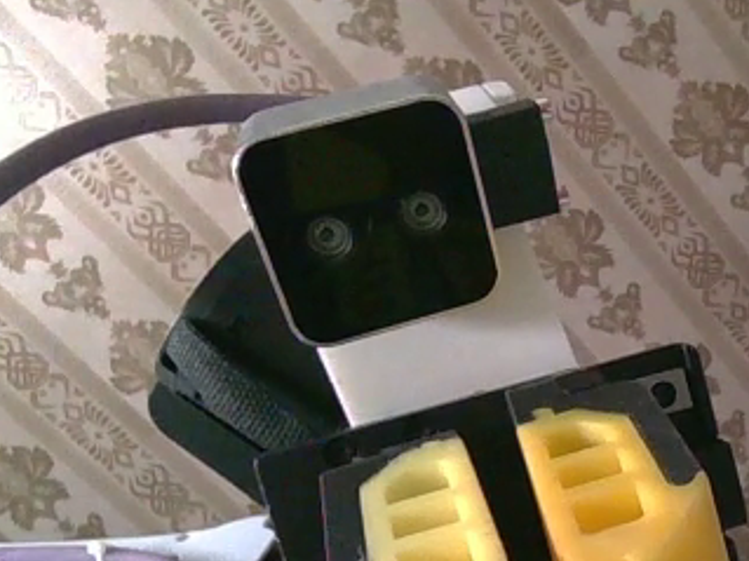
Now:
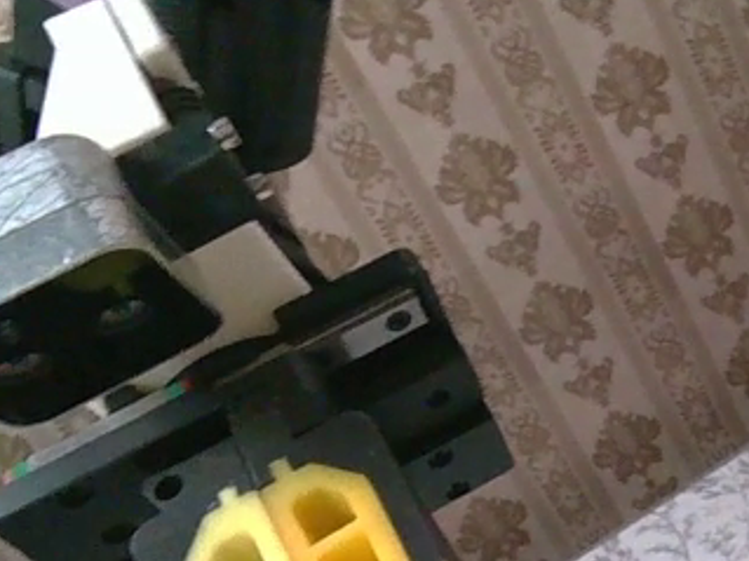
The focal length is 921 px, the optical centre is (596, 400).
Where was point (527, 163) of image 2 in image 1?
[614, 224]
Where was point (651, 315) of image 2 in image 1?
out of view
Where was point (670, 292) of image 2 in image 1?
out of view
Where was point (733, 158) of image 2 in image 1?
out of view
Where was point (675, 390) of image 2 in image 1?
out of view
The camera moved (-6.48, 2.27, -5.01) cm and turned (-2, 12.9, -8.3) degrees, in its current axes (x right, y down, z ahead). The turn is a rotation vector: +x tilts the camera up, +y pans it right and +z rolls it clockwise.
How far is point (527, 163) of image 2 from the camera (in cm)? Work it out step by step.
Same point in image 1: (614, 224)
Lens distortion: small
Corrected for the turn = (614, 224) rotated by (2, -12.9, 8.3) degrees = (433, 176)
Parallax in x = 433 - 527 = -94 px
Pixels from centre = 433 - 596 = -163 px
Depth = (focal length × move right - pixels from centre × move ahead) / parallax = (921 × (-6.48) - (-163) × (-5.01)) / (-94) = (-5968.08 - 816.63) / (-94) = -6784.71 / (-94) = 72.2 cm
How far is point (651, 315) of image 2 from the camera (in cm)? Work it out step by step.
Same point in image 1: out of view, so can't triangulate
Estimated depth ≈ 79.6 cm
